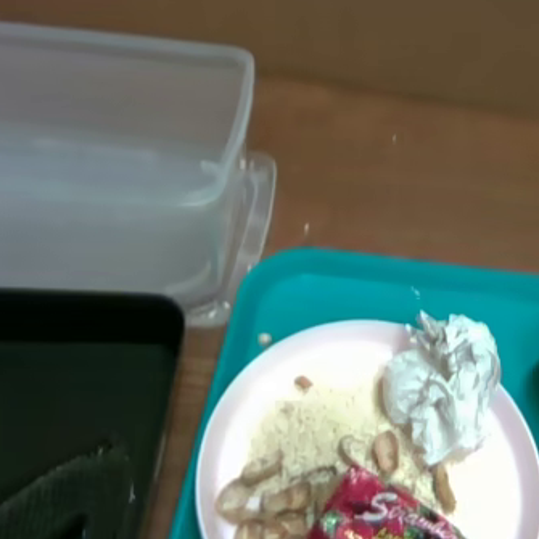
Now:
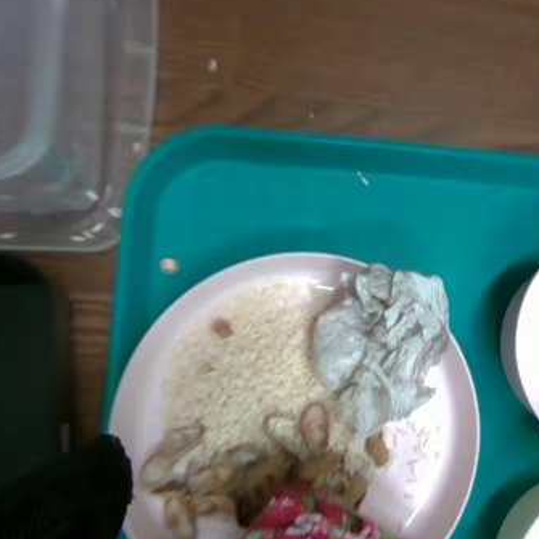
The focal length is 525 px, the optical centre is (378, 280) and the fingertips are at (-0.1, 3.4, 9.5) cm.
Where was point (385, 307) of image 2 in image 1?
[443, 338]
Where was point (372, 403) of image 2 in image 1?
[438, 421]
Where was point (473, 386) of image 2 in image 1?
[528, 429]
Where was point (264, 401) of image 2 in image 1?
[339, 431]
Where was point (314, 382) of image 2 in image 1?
[383, 420]
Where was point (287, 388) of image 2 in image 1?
[359, 424]
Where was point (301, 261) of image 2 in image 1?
[371, 328]
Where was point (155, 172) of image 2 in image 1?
[262, 277]
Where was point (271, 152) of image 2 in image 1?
[346, 269]
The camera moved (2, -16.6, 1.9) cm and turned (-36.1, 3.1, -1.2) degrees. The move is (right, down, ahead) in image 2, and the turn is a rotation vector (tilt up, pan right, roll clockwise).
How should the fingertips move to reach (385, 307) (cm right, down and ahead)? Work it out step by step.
In image 1: (443, 338)
Lens distortion: small
Corrected for the turn = (443, 338) rotated by (36.1, -3.1, 1.2) degrees = (423, -19)
Shift in y = -19 − 307 = -326 px
Pixels from centre = -19 − 280 = -299 px
Depth = (focal length × move down − pixels from centre × move ahead) ÷ shift = (525 × (-16.6) − (-299) × 1.9) ÷ (-326) = (-8715 − (-568.1)) ÷ (-326) = -8146.9 ÷ (-326) = 25.0 cm
Right of the camera = (x − centre x) × depth ÷ focal length = (385 − 378) × 25.0 ÷ 525 = 0.3 cm
Down from the camera = (y − centre y) × depth ÷ focal length = (307 − 280) × 25.0 ÷ 525 = 1.3 cm
From the fingertips = (right, down, depth) − fingertips = (0.3, 1.3, 25.0) − (-0.1, 3.4, 9.5) = (0.4, -2.1, 15.5) cm
Between the fingers? no
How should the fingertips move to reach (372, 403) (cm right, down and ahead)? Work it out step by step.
In image 1: (438, 421)
Lens distortion: small
Corrected for the turn = (438, 421) rotated by (36.1, -3.1, 1.2) degrees = (411, 79)
Shift in y = 79 − 403 = -324 px
Pixels from centre = 79 − 280 = -201 px
Depth = (focal length × move down − pixels from centre × move ahead) ÷ shift = (525 × (-16.6) − (-201) × 1.9) ÷ (-324) = (-8715 − (-381.9)) ÷ (-324) = -8333.1 ÷ (-324) = 25.7 cm
Right of the camera = (x − centre x) × depth ÷ focal length = (372 − 378) × 25.7 ÷ 525 = -0.3 cm
Down from the camera = (y − centre y) × depth ÷ focal length = (403 − 280) × 25.7 ÷ 525 = 6.0 cm
From the fingertips = (right, down, depth) − fingertips = (-0.3, 6.0, 25.7) − (-0.1, 3.4, 9.5) = (-0.2, 2.6, 16.2) cm
Between the fingers? no
